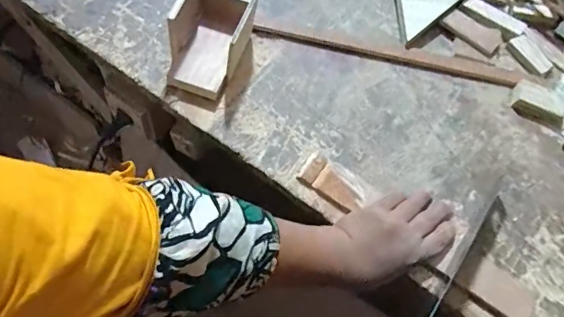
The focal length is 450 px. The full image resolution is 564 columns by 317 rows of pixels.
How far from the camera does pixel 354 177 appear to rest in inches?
21.05

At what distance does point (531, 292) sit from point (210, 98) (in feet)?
1.352

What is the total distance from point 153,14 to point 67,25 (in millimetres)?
121

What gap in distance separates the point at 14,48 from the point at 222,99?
3.151 feet

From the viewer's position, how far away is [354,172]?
53.8 centimetres

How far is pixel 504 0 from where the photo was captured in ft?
2.310

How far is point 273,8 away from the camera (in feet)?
2.076

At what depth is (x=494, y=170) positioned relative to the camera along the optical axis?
0.578m

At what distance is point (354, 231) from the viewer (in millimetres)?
480

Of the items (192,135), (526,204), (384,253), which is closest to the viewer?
(384,253)

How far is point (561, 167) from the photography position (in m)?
0.595

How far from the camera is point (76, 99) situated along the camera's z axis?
1.143 m

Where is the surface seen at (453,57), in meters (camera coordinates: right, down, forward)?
(0.237, -0.142, 0.648)

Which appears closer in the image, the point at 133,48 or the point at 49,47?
the point at 133,48

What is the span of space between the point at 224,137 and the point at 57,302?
334mm

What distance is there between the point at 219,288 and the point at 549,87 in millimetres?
546

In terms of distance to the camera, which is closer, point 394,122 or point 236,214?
point 236,214

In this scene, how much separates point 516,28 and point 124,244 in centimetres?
64.9

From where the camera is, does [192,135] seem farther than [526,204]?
Yes

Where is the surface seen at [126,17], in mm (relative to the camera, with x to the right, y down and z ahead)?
(-218, -197, 596)

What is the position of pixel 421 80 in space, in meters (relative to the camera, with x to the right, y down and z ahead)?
(0.185, -0.105, 0.619)

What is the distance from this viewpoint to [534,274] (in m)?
0.525

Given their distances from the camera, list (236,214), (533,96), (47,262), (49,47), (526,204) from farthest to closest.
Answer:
(49,47) → (533,96) → (526,204) → (236,214) → (47,262)
